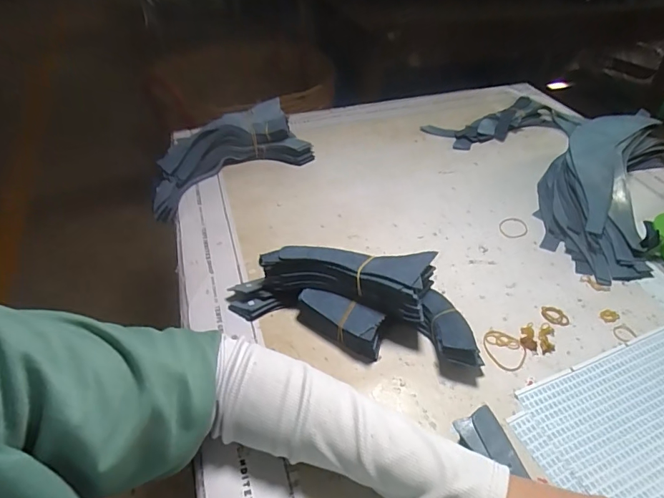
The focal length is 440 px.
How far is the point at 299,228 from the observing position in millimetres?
565

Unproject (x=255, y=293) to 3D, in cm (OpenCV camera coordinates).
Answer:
(-7.8, 4.6, 46.6)

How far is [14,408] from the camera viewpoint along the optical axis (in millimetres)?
226

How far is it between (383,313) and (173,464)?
20.9 centimetres

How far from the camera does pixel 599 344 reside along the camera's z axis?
41.4 cm

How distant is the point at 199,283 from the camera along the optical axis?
504 mm

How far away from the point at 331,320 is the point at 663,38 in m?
2.662

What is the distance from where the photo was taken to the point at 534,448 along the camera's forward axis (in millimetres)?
346

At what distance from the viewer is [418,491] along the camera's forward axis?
278mm

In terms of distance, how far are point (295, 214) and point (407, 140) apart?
26.9 centimetres

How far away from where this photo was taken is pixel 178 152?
668mm

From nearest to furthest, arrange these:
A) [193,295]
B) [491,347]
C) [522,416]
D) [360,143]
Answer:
[522,416] → [491,347] → [193,295] → [360,143]

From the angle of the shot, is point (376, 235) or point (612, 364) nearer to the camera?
point (612, 364)

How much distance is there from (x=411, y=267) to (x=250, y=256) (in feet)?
0.670

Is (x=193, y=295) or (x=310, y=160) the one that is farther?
(x=310, y=160)

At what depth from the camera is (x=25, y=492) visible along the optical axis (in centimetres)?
20.8

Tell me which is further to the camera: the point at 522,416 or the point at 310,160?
the point at 310,160

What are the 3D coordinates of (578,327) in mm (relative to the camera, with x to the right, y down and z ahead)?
(253, 81, 430)

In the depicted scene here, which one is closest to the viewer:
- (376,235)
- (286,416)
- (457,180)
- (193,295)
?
(286,416)

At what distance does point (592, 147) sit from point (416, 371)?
1.414ft

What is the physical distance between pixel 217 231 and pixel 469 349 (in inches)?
13.66

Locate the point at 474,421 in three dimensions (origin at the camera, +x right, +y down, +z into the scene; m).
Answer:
(0.110, 0.134, 0.331)

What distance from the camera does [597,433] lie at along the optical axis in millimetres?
351
